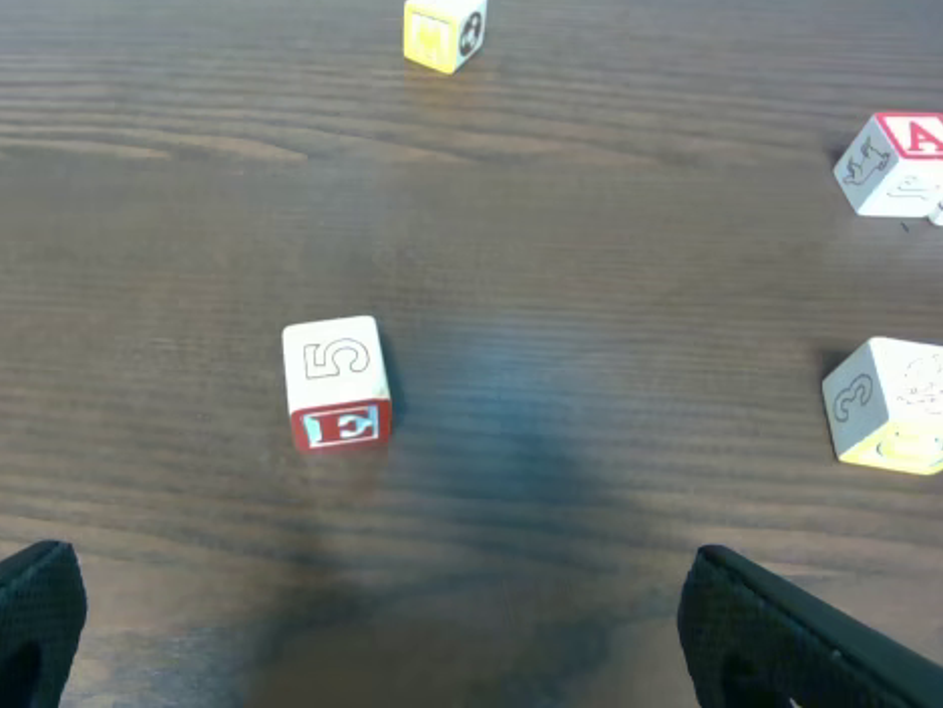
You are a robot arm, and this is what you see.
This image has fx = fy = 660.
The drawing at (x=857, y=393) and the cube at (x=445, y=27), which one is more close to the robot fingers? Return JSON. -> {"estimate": "drawing"}
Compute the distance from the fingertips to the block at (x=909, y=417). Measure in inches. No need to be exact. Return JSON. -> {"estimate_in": 7}
